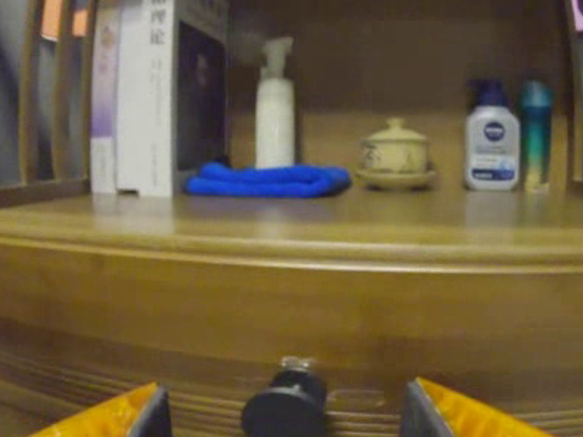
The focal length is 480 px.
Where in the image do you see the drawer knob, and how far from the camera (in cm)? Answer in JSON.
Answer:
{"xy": [287, 412], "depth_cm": 18.3}

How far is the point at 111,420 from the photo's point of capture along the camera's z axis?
0.394 ft

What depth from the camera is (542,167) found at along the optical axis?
493mm

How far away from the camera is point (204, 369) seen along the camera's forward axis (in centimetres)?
22.7

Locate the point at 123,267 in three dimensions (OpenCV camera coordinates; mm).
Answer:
(-84, 29, 228)

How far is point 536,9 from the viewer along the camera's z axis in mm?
473

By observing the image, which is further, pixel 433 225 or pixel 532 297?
pixel 433 225

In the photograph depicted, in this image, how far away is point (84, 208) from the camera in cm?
35.0

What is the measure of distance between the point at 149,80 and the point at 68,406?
0.33m

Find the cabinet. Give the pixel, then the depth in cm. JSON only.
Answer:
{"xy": [352, 331], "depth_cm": 21.0}

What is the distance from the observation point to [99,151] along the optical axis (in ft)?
1.49

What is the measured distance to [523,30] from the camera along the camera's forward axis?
0.48 meters

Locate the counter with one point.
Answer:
[352, 228]

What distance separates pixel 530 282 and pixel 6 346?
30.1cm

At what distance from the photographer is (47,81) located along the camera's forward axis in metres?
0.41

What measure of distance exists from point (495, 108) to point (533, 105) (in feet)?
0.16

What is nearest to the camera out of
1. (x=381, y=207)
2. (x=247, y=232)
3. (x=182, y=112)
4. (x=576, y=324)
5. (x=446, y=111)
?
(x=576, y=324)

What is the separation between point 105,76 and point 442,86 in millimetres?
375

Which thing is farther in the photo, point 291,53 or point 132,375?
point 291,53

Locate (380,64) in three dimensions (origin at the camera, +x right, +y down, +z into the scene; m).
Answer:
(0.105, -0.208, 0.528)
